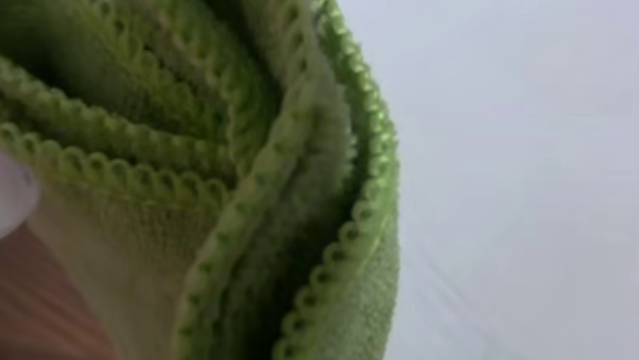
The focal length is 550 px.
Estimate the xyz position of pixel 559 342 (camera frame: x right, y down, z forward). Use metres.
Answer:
(0.218, 0.148, 0.491)

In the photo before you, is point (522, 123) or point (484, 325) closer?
point (522, 123)

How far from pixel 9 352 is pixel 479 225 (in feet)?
0.999

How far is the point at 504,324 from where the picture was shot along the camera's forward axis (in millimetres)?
469

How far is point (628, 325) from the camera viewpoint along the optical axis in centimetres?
46.9

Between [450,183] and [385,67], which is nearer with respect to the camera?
[385,67]

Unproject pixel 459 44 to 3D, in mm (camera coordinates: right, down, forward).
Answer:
(74, -72, 290)

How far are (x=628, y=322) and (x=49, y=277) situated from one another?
0.459 m

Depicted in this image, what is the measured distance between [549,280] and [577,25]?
0.720ft

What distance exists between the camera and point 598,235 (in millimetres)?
390

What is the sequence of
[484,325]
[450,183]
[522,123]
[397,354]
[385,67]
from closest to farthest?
[385,67], [522,123], [450,183], [484,325], [397,354]

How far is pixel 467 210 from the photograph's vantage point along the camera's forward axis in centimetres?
37.3

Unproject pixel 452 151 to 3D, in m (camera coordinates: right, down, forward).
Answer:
(0.082, -0.017, 0.338)

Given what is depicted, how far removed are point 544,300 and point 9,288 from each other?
390 mm

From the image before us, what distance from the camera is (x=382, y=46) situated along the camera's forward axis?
11.43 inches

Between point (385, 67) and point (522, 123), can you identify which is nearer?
point (385, 67)

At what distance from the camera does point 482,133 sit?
1.076ft

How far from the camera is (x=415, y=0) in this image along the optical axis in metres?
0.273

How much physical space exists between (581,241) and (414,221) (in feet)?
0.417

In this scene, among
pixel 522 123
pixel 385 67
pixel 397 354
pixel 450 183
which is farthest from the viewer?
pixel 397 354

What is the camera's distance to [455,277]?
42.3 cm

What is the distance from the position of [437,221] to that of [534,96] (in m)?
0.111

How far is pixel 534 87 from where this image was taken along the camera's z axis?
307 mm
